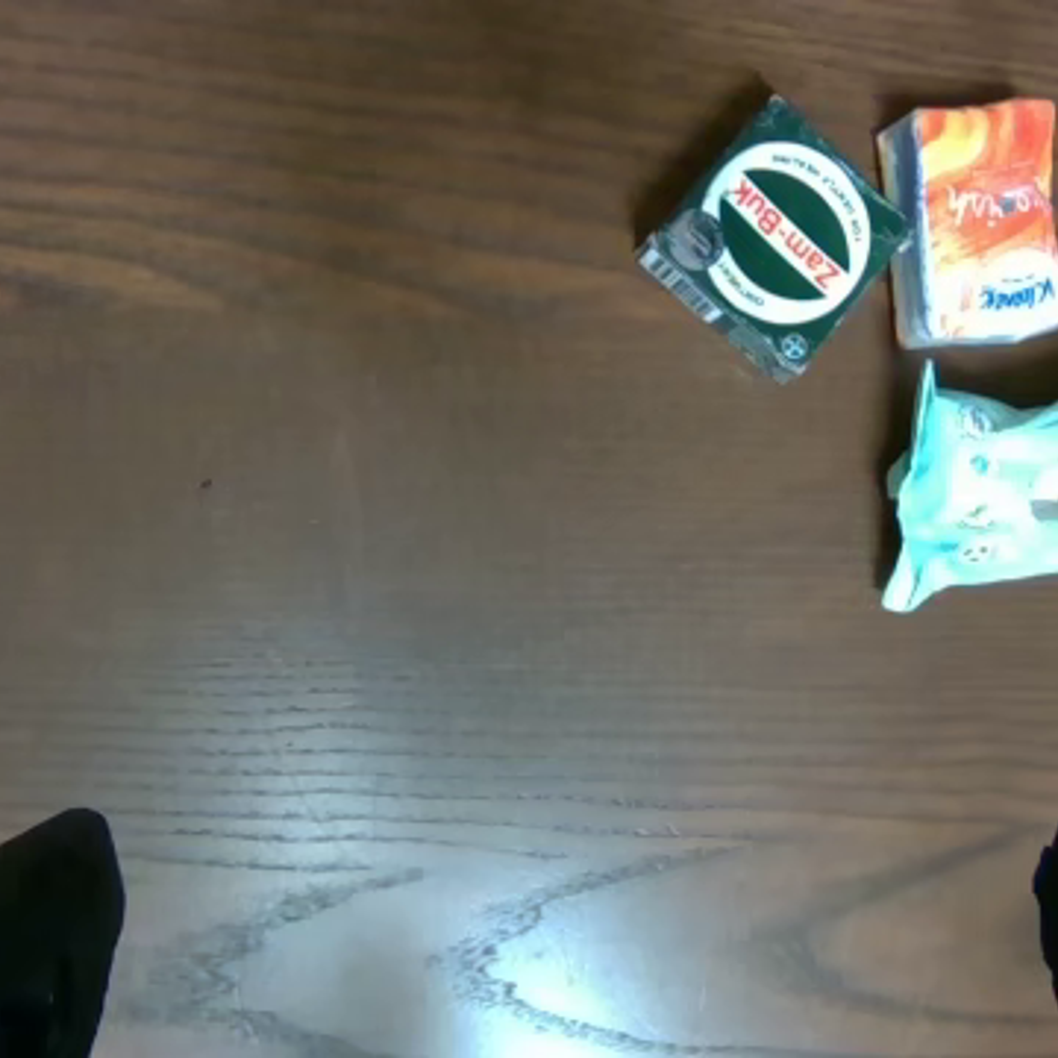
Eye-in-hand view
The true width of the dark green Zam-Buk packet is 6 cm.
